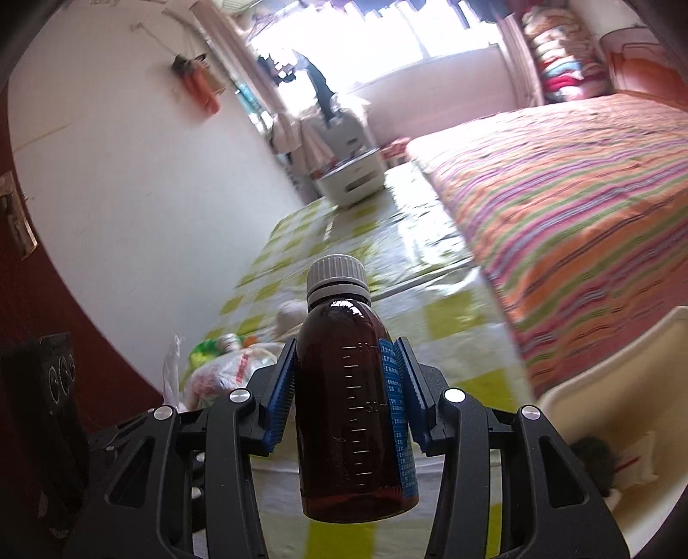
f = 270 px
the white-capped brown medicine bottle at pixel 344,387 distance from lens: 8.6 centimetres
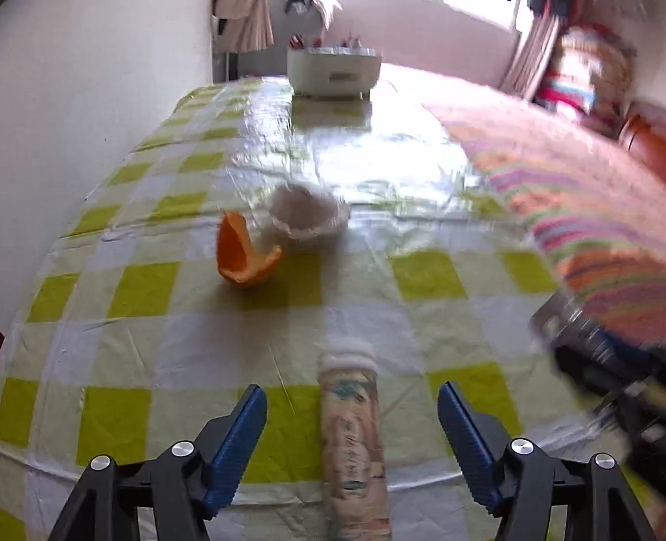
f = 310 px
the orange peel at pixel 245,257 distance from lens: 20.1 centimetres
